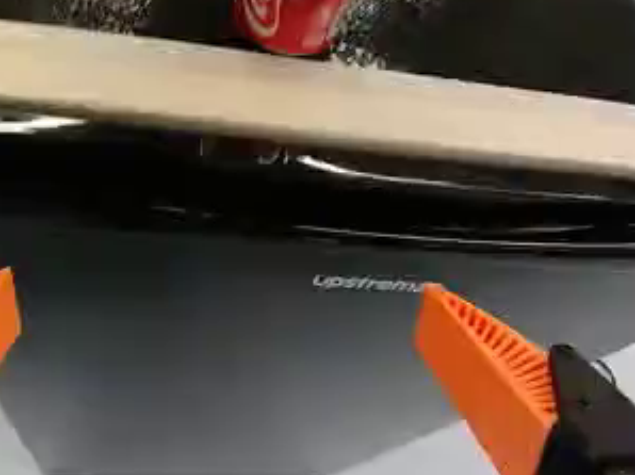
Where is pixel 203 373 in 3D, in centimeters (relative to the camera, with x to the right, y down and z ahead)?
(-8.5, 10.1, 38.2)

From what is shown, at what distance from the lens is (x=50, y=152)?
0.190 meters

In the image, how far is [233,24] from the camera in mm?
262

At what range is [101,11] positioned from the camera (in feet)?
0.780

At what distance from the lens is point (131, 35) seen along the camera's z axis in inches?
9.25

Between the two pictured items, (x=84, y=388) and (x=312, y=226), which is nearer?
(x=312, y=226)

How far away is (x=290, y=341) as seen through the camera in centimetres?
34.0

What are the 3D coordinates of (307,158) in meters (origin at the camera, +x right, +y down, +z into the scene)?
(-0.005, -0.035, 0.231)

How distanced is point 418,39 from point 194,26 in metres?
0.132

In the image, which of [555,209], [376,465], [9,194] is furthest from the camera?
[376,465]

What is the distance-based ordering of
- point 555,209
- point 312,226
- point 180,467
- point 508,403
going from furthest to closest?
1. point 180,467
2. point 555,209
3. point 312,226
4. point 508,403

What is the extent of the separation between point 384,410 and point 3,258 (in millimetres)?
392

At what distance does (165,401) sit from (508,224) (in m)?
0.314

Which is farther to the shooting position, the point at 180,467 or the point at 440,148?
the point at 180,467

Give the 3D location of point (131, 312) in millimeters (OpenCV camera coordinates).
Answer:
(-103, 42, 277)

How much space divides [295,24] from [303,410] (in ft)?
1.209

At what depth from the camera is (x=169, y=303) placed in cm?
27.4

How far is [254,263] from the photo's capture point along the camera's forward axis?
0.245 metres

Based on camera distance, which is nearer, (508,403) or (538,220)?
(508,403)

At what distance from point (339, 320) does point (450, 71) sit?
0.156 m

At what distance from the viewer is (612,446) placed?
127 mm

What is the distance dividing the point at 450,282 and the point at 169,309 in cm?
15.2

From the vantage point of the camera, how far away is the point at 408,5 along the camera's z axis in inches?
12.67
